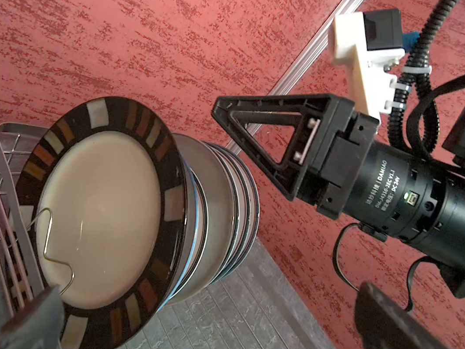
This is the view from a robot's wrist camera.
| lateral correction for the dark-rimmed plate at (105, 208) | Left. |
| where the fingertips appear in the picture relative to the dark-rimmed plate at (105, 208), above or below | Below. |
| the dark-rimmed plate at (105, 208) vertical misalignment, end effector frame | Down by 108 millimeters. |
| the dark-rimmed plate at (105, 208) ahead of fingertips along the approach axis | 172 millimeters. |
